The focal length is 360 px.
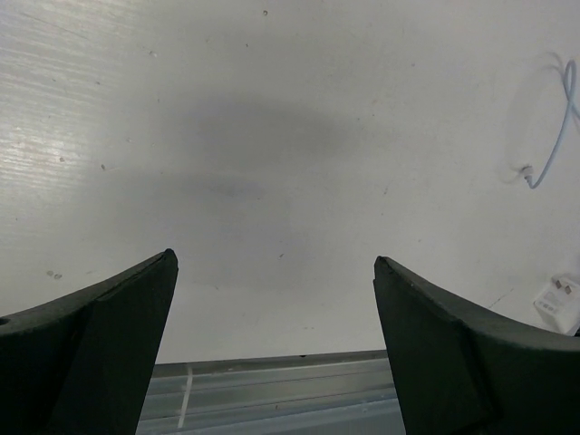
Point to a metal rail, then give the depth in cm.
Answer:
[273, 381], 35.5 cm

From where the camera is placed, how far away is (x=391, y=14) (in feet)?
0.834

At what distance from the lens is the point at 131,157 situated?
0.755ft

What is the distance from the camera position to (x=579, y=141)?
382 mm

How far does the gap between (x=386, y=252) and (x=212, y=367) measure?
0.196 m

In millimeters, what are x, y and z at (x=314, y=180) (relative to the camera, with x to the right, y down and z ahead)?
(20, -31, 284)

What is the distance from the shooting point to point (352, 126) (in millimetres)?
278

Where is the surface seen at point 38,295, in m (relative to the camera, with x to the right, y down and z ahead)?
(-0.173, 0.053, 0.243)

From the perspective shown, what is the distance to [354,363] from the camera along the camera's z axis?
0.389 metres

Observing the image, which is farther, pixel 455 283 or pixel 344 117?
pixel 455 283

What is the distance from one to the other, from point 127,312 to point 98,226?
15.9cm

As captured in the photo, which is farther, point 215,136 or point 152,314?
point 215,136

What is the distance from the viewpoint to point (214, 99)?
234 millimetres

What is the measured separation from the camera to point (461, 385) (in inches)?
2.87

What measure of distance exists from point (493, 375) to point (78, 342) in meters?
0.087

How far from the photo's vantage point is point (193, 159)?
24.5 cm

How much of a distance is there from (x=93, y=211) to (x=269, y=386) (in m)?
0.238

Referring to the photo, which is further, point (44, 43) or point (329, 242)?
point (329, 242)
